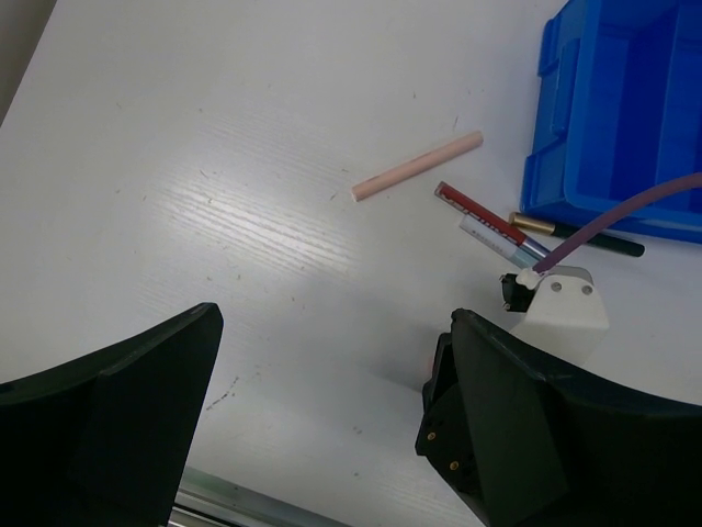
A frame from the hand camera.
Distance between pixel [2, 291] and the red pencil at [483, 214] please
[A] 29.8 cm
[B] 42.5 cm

[B]

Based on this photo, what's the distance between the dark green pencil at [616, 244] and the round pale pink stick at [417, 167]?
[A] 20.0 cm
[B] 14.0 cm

[A]

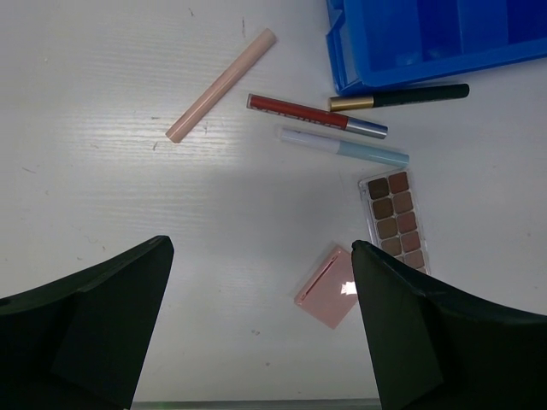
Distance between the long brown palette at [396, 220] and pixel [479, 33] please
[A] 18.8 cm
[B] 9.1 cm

[A]

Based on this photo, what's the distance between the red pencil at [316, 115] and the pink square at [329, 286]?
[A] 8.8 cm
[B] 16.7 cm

[B]

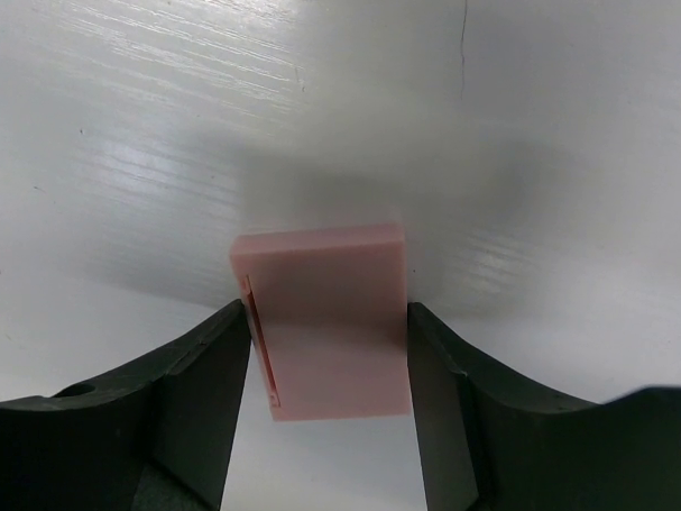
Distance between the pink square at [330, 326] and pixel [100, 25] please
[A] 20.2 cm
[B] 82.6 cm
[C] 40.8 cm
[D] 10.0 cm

[D]

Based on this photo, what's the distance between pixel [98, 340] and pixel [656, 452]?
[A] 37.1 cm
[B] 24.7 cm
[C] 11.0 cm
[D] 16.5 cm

[D]

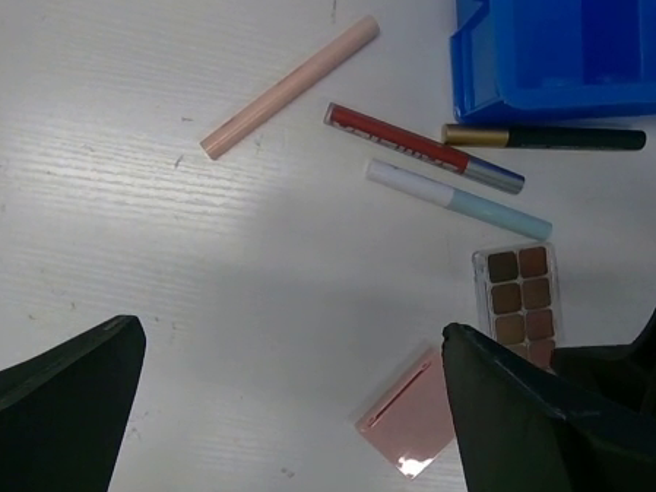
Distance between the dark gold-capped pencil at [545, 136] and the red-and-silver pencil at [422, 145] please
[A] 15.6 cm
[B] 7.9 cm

[B]

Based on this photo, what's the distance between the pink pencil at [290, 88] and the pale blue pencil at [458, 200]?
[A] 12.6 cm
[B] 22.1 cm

[A]

